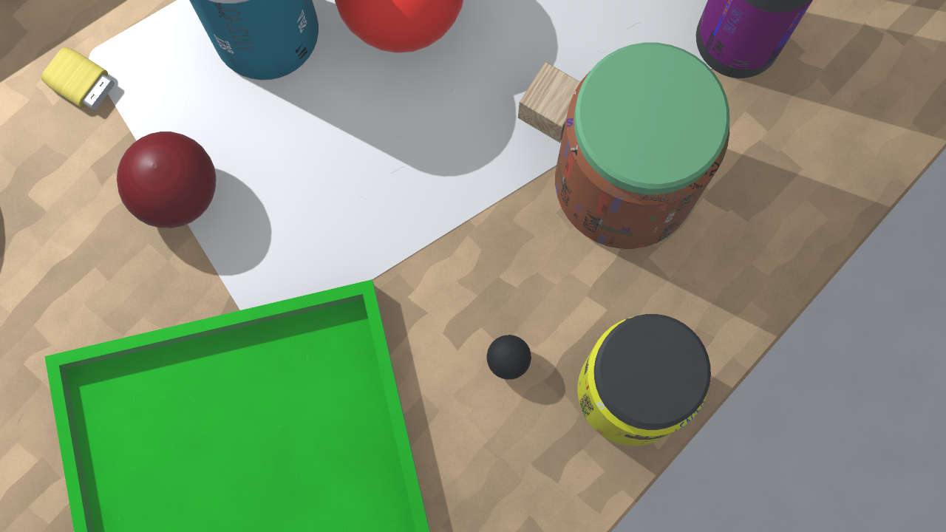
does the camera sit more than 400 millimeters from the surface at (613, 405)
yes
From the camera, how far is the plug near (77, 78)?
roughly 769 millimeters
How far from the plug near (77, 78) is the ball near (166, 179)?
roughly 111 millimeters
